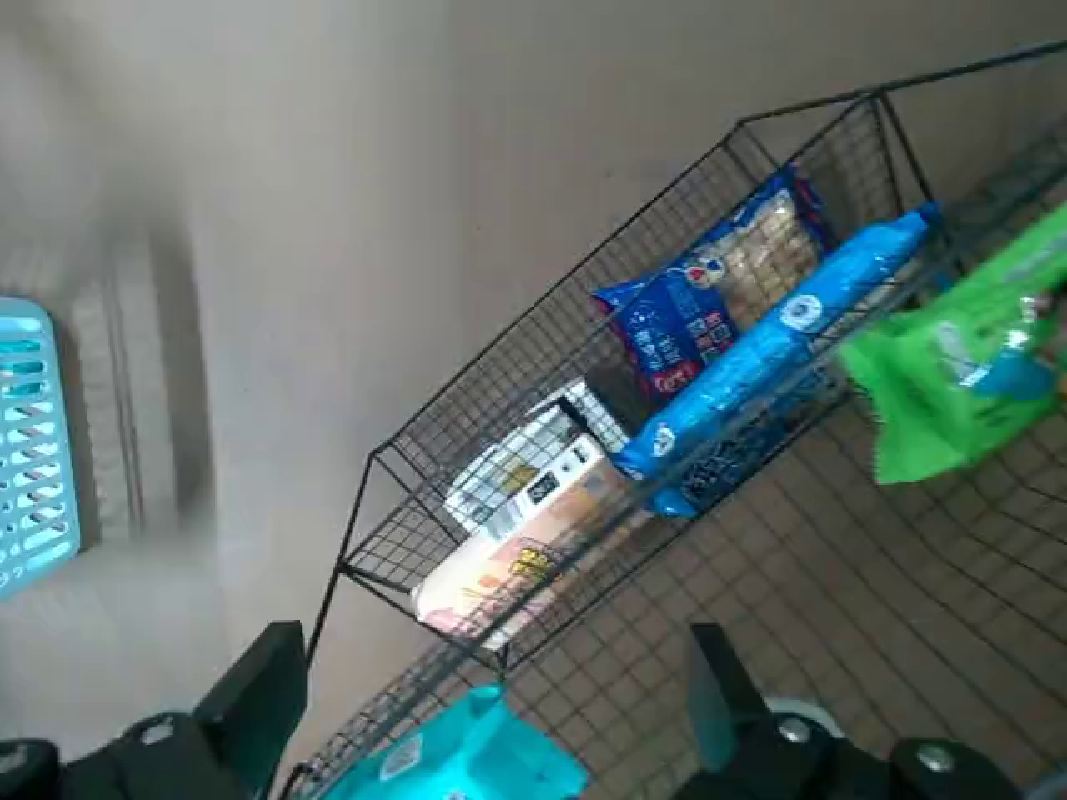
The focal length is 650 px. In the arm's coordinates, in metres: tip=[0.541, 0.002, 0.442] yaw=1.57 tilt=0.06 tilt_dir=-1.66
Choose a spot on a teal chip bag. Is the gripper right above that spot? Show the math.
Teal chip bag: at (475, 750)
Spot straight below the gripper: (555, 419)
Error right in the image: about -0.017 m
Error up in the image: about -0.072 m
Image right, in the arm's axes = (cos(yaw), sin(yaw)) = (cos(1.57), sin(1.57)) = (0.001, 1.000)
Image up, in the arm's axes = (-sin(yaw), cos(yaw)) = (-1.000, 0.001)
Move = error right * image right + error up * image up = -0.017 * (0.001, 1.000) + (-0.072) * (-1.000, 0.001) = (0.072, -0.017) m
Target = tip + move = (0.541, 0.002) + (0.072, -0.017) = (0.613, -0.015) m
Length of the move = sqrt(0.072^2 + (-0.017)^2) = 0.074 m
Lined up (within 0.02 m)? 0.074 >= 0.02, so no
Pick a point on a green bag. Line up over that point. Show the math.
Green bag: at (957, 374)
Spot straight below the gripper: (555, 419)
Error right in the image: about 0.129 m
Error up in the image: about 0.058 m
Image right, in the arm's axes = (cos(yaw), sin(yaw)) = (cos(1.57), sin(1.57)) = (0.001, 1.000)
Image up, in the arm's axes = (-sin(yaw), cos(yaw)) = (-1.000, 0.001)
Move = error right * image right + error up * image up = 0.129 * (0.001, 1.000) + 0.058 * (-1.000, 0.001) = (-0.058, 0.129) m
Target = tip + move = (0.541, 0.002) + (-0.058, 0.129) = (0.483, 0.131) m
Length of the move = sqrt((-0.058)^2 + 0.129^2) = 0.141 m
Already lined up (within 0.02 m)? 0.141 >= 0.02, so no
